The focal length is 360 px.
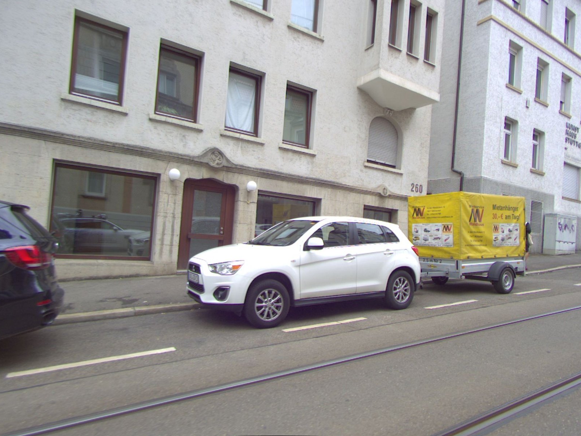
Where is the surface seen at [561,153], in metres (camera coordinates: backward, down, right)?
(-18.46, -3.13, 13.61)

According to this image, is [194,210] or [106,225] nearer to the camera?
[194,210]

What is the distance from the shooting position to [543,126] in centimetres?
1747

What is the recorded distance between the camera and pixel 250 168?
361 inches

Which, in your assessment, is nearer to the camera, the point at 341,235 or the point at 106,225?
the point at 341,235

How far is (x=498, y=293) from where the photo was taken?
7667 mm

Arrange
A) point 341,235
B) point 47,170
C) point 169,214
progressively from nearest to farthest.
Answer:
1. point 341,235
2. point 47,170
3. point 169,214

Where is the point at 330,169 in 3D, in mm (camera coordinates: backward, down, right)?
(-10665, -1367, 1189)

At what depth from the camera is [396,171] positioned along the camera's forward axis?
12.1m

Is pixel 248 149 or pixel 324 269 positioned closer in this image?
pixel 324 269

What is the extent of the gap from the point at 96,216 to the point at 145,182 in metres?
1.92

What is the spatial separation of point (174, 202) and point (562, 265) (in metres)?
14.1

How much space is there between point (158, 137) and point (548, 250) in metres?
17.6

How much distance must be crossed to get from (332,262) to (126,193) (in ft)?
29.1

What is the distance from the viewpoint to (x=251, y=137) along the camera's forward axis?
9.18 metres

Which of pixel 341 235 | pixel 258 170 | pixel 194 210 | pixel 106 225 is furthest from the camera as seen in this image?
pixel 106 225

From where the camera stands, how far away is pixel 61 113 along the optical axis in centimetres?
701

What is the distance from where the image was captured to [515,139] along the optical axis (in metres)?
16.1

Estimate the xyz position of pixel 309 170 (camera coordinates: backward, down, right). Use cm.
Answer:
(-1022, -130, 52)

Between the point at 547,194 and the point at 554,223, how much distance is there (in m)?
1.54

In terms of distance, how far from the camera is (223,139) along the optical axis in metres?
8.77

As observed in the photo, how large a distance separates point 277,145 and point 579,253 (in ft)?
51.9

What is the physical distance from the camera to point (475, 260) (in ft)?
26.6
